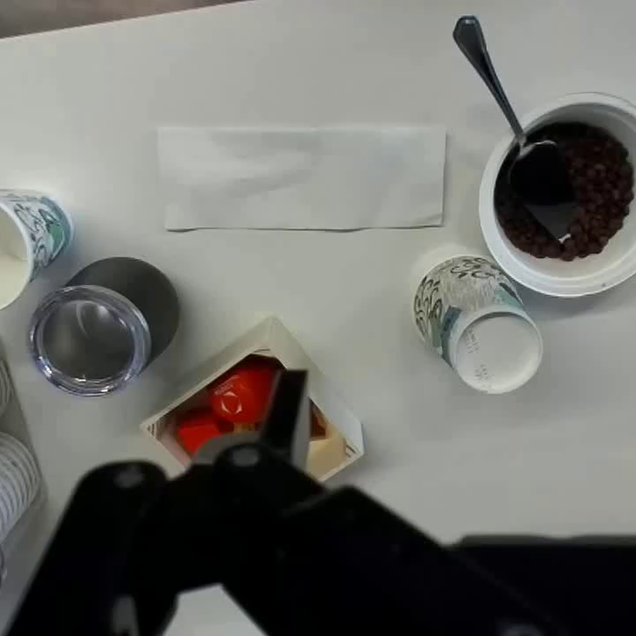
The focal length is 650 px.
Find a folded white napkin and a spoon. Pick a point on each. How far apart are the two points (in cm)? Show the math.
Folded white napkin: at (304, 181), depth: about 53.7 cm
Spoon: at (486, 75), depth: about 49.6 cm
Difference in the image plane: about 16.0 cm
Depth difference = 53.7 - 49.6 = 4.1 cm
Straight-line distance = sqrt(difference in the image plane^2 + depth difference^2) = sqrt(16.0^2 + 4.1^2) = 16.5 cm
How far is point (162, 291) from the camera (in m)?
0.513
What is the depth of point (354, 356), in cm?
58.6
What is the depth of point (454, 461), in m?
0.625
